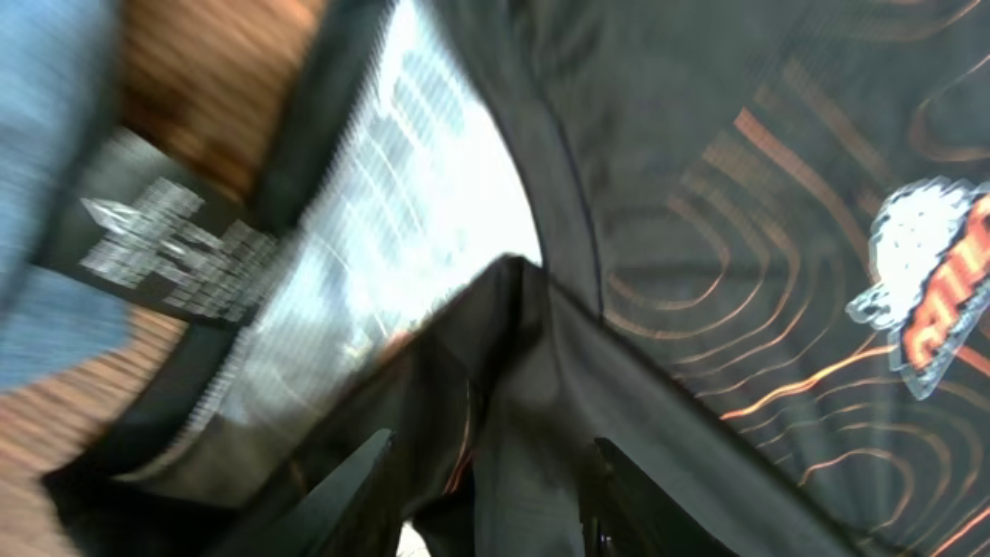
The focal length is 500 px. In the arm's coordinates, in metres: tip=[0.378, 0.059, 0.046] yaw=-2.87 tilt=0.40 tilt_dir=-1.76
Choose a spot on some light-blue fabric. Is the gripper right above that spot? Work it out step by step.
Light-blue fabric: pixel (64, 324)
Going straight down, the gripper lands at: (459, 372)
Error right in the image ≈ -0.079 m
Error up in the image ≈ 0.024 m
Image right, in the arm's axes = (cos(yaw), sin(yaw)) = (cos(-2.87), sin(-2.87)) = (-0.963, -0.268)
Image up, in the arm's axes = (-sin(yaw), cos(yaw)) = (0.268, -0.963)
Move = error right × image right + error up × image up = -0.079 × (-0.963, -0.268) + 0.024 × (0.268, -0.963) = (0.083, -0.002) m
Target = tip + move = (0.378, 0.059) + (0.083, -0.002) = (0.461, 0.057) m
Length of the move = √(0.083² + (-0.002)²) = 0.083 m
Lined up (within 0.02 m)? 0.083 ≥ 0.02, so no
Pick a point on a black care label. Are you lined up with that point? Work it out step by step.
Black care label: pixel (157, 240)
Going straight down, the gripper lands at: (459, 372)
Error right in the image ≈ -0.063 m
Error up in the image ≈ 0.041 m
Image right, in the arm's axes = (cos(yaw), sin(yaw)) = (cos(-2.87), sin(-2.87)) = (-0.963, -0.268)
Image up, in the arm's axes = (-sin(yaw), cos(yaw)) = (0.268, -0.963)
Move = error right × image right + error up × image up = -0.063 × (-0.963, -0.268) + 0.041 × (0.268, -0.963) = (0.072, -0.023) m
Target = tip + move = (0.378, 0.059) + (0.072, -0.023) = (0.450, 0.036) m
Length of the move = √(0.072² + (-0.023)²) = 0.076 m
Lined up (within 0.02 m)? 0.076 ≥ 0.02, so no
